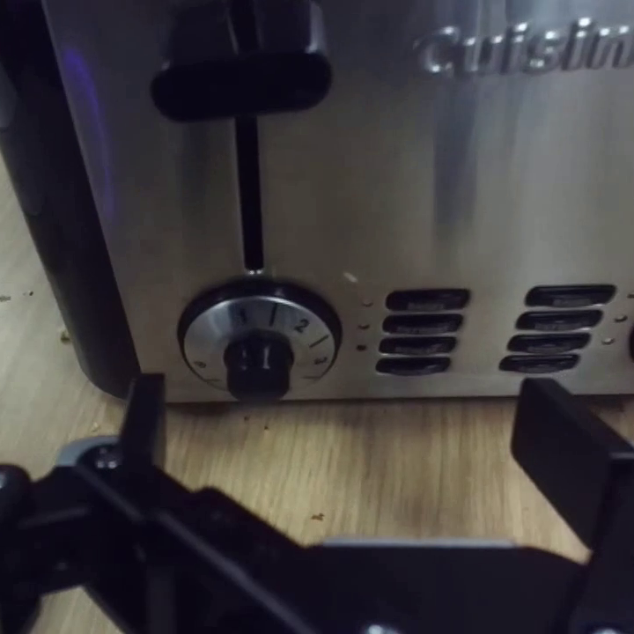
If the robot picked up the toaster at (375, 199), it would carry it to the silvery numbered dial at (257, 331) by moving it to the left in the frame.
The vertical direction in the picture that takes the silvery numbered dial at (257, 331) to the toaster at (375, 199) is up.
